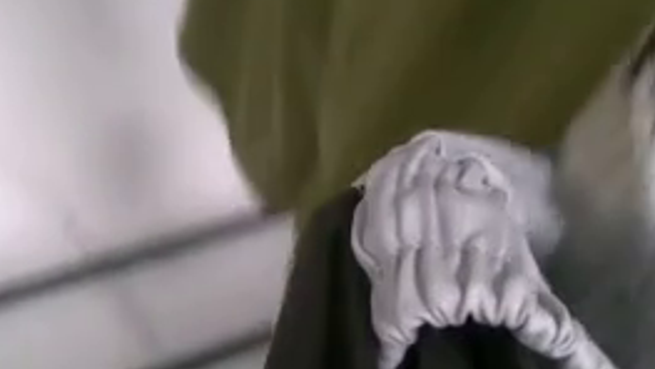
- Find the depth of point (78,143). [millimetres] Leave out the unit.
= 991
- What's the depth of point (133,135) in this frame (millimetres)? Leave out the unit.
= 1014
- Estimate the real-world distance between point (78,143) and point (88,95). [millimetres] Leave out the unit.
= 72
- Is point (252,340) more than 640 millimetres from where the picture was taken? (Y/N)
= Y
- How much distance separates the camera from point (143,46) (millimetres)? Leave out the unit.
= 1093
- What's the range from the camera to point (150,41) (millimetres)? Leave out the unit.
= 1098
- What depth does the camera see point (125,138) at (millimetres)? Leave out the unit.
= 1010
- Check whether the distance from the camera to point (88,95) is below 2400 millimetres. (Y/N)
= Y
